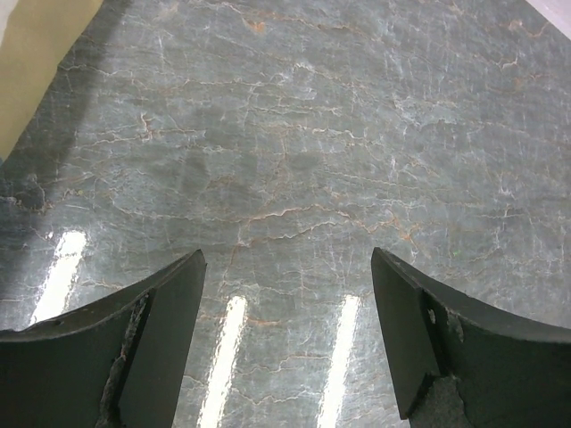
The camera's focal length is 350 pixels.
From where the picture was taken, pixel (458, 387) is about 7.3 cm away.
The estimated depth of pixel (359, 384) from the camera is 33.8 cm.
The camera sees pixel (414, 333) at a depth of 9.9 cm.
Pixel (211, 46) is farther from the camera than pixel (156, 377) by 20.4 cm.
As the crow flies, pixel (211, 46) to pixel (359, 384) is 34.1 cm.
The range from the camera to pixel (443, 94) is 42.0 cm.
